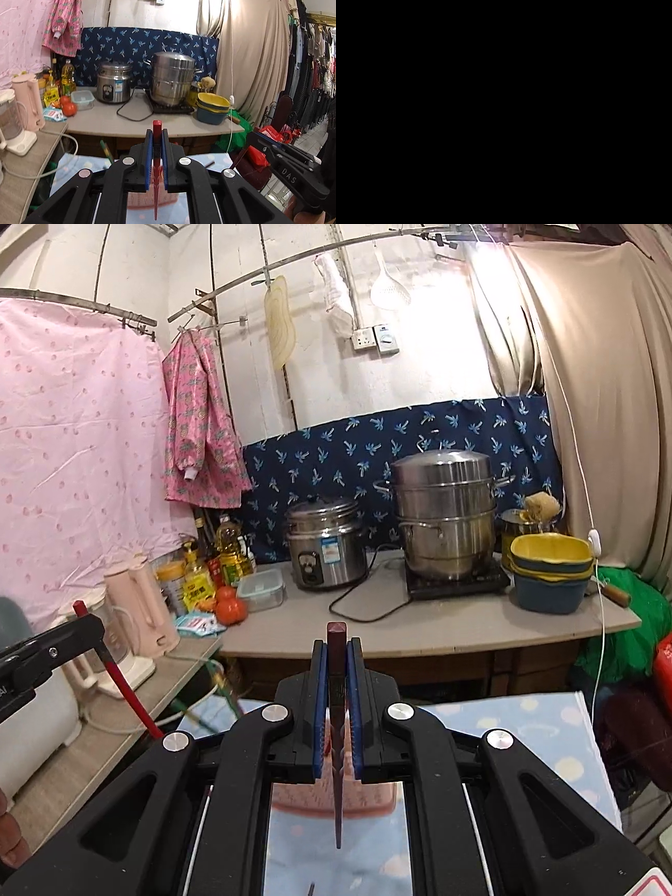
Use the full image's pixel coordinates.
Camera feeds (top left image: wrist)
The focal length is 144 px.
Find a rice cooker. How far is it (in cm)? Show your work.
Position in the image: (114, 89)
Edges: (97, 81), (130, 83)
Span in the image = √((130 - 97)² + (83 - 81)²) = 33 px
Physical span ≈ 21.8 cm
Depth = focal length · physical span / span in the image = 144 · 21.8 / 33 = 95.1 cm
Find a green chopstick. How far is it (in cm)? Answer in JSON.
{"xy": [106, 151], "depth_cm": 31.4}
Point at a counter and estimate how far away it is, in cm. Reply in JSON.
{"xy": [180, 126], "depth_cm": 79.7}
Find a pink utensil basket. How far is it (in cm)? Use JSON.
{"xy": [150, 200], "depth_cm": 32.6}
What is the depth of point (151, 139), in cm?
10.7
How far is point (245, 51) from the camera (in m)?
1.04
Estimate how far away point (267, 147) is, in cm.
12.9
